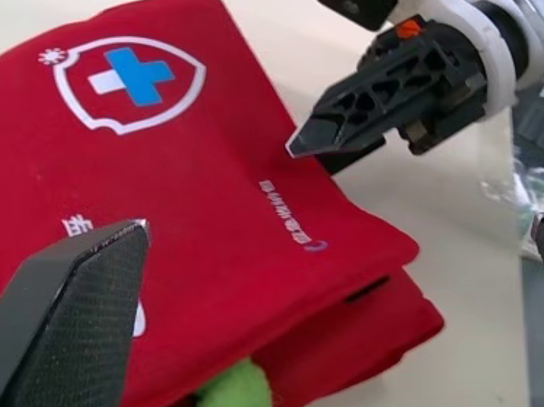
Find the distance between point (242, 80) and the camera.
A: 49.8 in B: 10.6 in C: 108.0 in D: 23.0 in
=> B
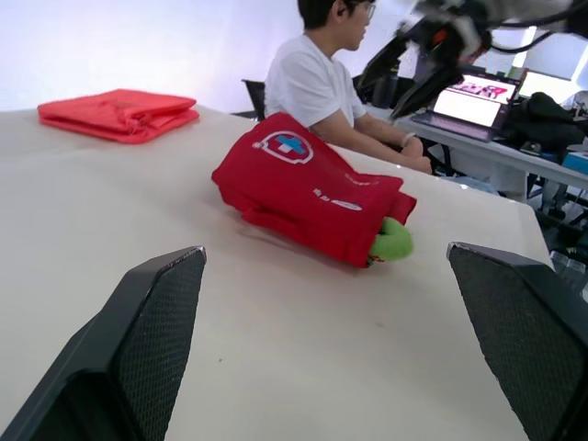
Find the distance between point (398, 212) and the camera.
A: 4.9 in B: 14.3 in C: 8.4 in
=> B
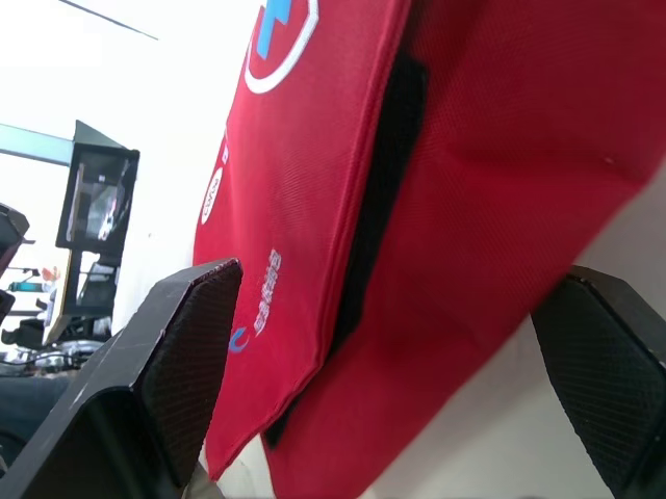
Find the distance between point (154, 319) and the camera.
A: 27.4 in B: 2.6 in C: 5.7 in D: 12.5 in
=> B
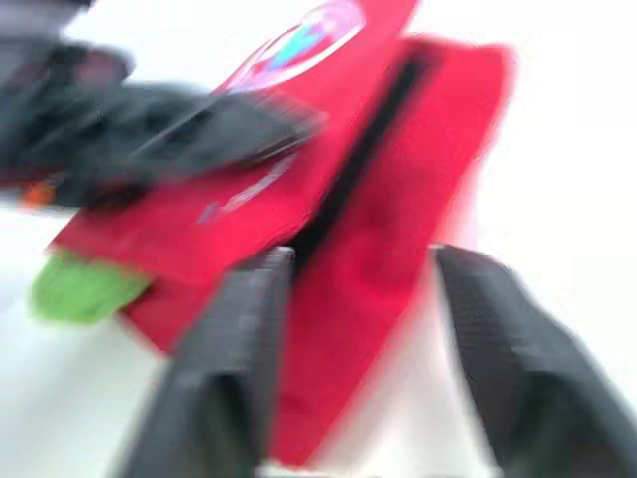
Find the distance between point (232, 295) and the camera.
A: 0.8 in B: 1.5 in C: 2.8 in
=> C
